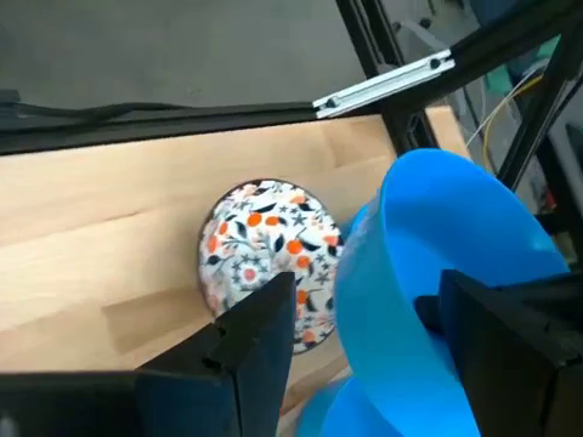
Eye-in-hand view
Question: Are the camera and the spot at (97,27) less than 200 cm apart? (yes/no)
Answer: yes

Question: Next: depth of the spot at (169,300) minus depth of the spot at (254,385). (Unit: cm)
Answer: Looks like 21 cm.

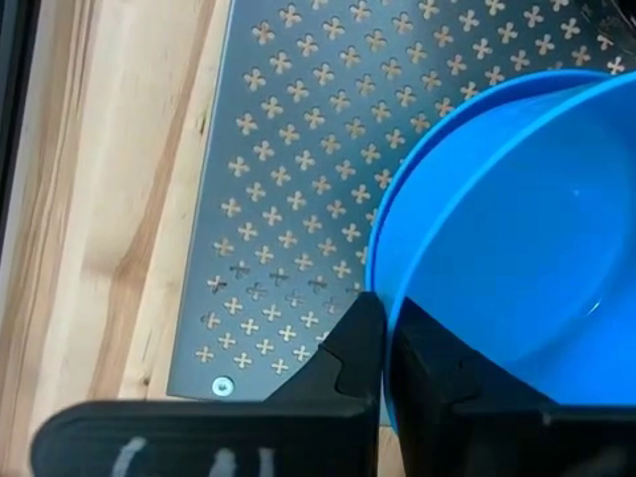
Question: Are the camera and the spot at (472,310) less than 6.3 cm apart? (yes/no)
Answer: no

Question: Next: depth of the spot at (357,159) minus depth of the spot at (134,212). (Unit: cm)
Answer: Looks like -14 cm.

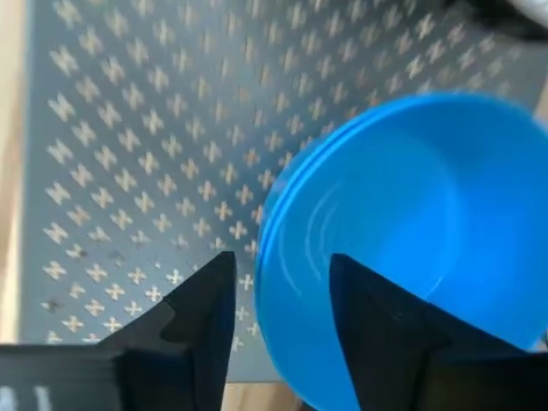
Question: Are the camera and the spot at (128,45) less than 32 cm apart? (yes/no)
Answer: yes

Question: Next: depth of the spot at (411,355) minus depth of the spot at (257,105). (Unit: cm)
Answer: Looks like -8 cm.

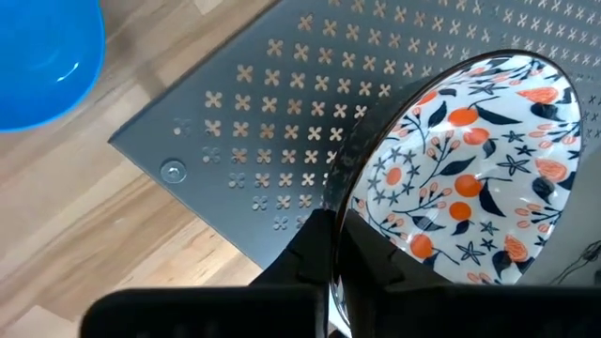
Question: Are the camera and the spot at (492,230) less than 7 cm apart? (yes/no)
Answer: no

